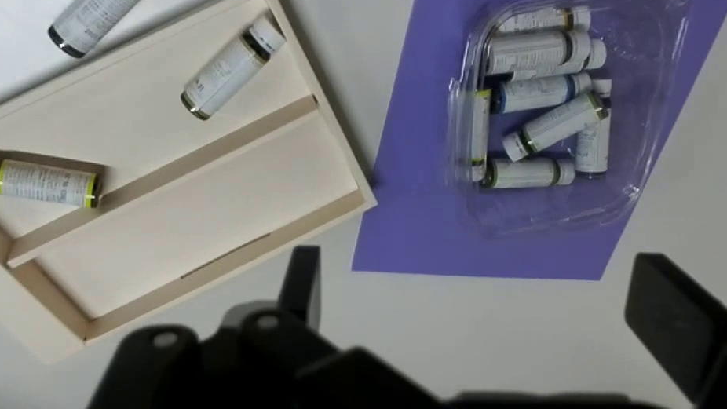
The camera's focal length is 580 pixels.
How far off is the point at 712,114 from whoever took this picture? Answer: About 508 mm from the camera.
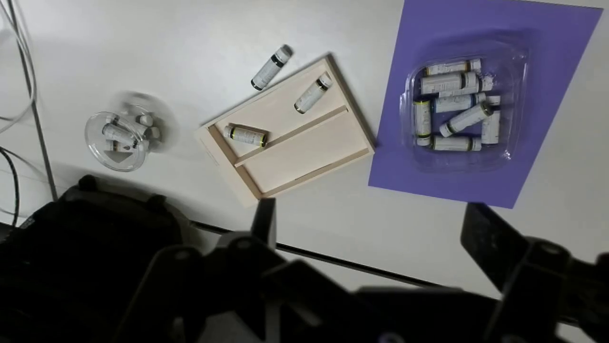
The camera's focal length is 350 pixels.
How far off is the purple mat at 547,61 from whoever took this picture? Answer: About 512 mm from the camera.
